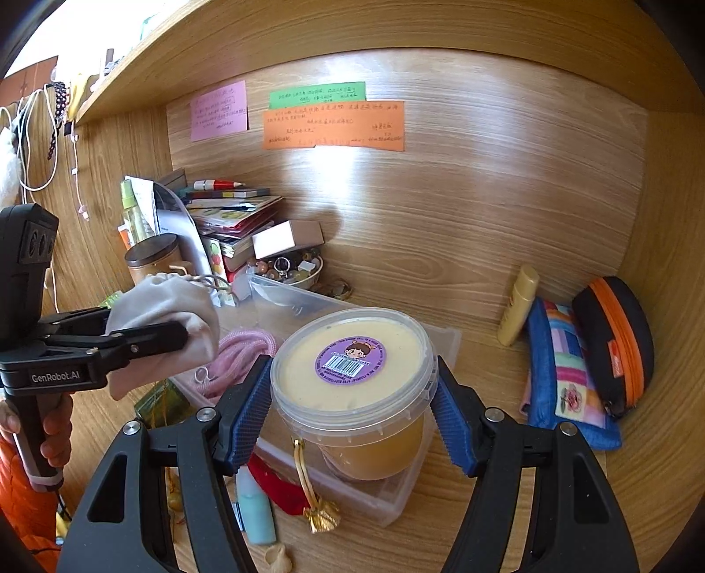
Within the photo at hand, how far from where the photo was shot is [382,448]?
0.097 m

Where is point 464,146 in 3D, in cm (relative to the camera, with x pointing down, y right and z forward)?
(-16.6, 13.2, 25.8)

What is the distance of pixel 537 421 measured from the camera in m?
0.170

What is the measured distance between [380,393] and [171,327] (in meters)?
0.133

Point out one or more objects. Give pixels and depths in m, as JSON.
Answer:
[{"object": "whole patchwork pouch", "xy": [568, 375], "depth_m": 0.184}, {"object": "pink coil", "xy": [242, 357], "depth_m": 0.276}]

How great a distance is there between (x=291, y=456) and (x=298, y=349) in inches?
3.03

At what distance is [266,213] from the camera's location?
37.1cm

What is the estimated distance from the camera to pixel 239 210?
1.112ft

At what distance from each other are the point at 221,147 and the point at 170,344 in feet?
1.255

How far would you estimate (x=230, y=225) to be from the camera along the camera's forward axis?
31.0cm

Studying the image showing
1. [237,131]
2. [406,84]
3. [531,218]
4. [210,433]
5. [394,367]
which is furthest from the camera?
[237,131]

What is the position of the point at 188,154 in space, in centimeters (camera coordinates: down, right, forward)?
(-26.9, -31.0, 41.3)

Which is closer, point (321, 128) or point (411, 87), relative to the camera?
point (411, 87)

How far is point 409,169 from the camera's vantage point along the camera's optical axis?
0.987 feet

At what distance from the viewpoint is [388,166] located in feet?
1.012

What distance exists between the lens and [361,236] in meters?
0.375

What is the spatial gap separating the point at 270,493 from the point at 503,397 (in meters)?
0.247

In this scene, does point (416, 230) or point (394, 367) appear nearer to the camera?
point (394, 367)
